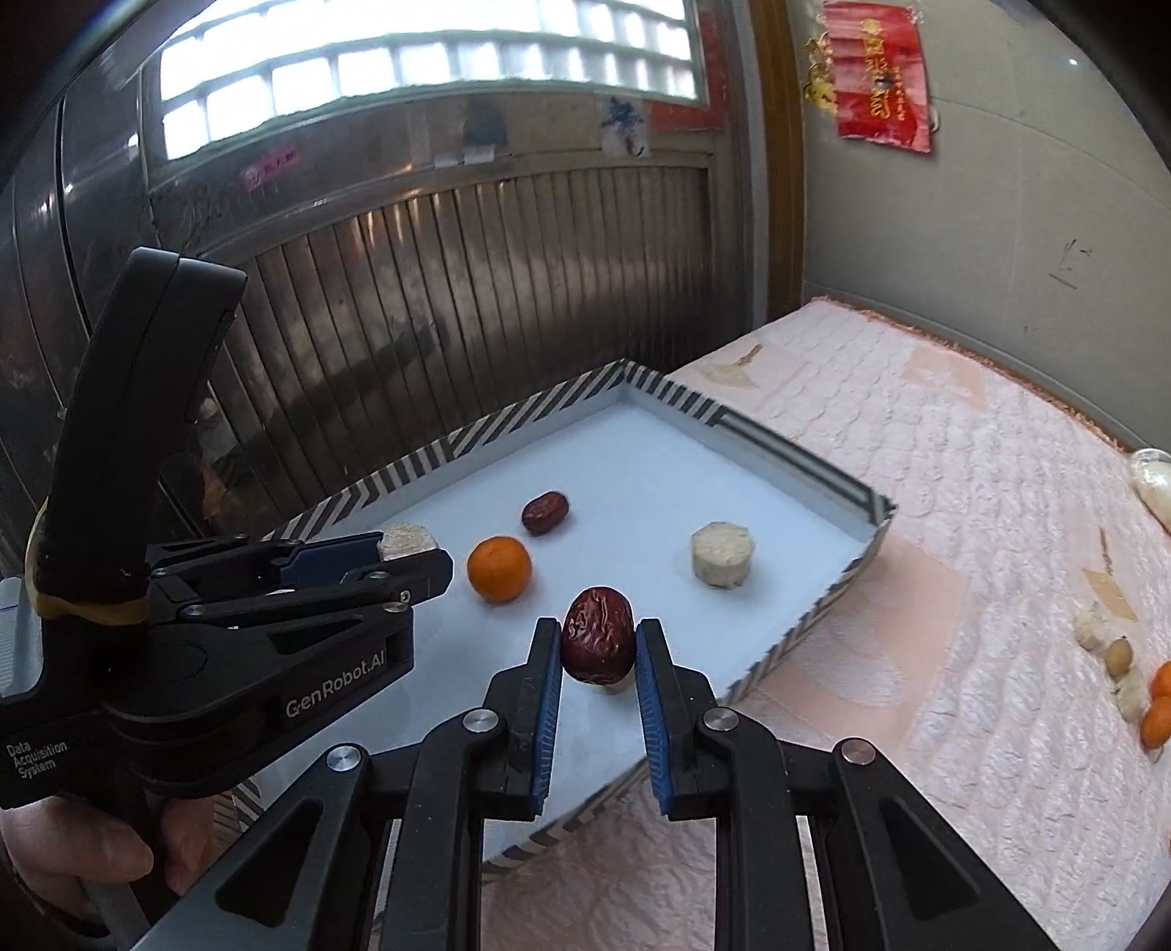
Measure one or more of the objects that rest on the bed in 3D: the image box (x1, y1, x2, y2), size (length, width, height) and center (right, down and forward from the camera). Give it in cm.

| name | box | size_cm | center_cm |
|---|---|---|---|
| small brown nut | [521, 492, 569, 535] | [2.3, 1.6, 1.9] | [-2.2, 2.5, 25.0] |

